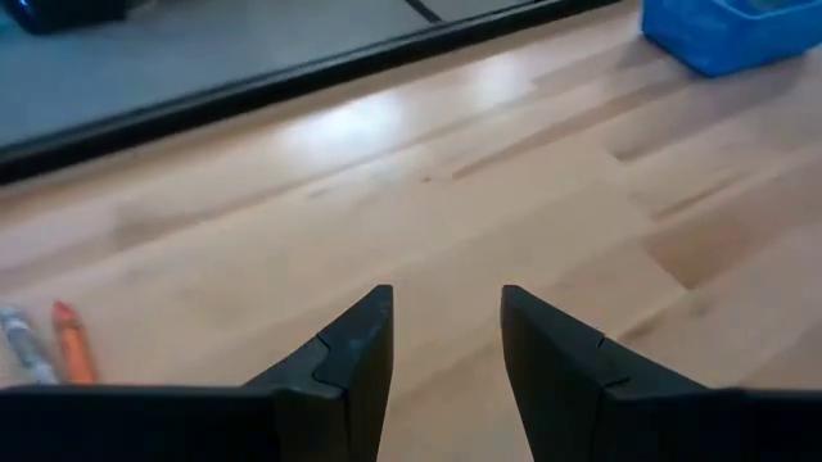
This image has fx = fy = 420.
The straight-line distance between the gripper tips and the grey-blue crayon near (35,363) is 220 mm.
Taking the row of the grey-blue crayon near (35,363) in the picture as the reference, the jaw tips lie above it.
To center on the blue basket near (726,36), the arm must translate right.
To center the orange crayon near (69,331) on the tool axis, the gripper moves 189 mm left and 65 mm down.
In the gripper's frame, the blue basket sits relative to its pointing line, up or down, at 91 mm up.
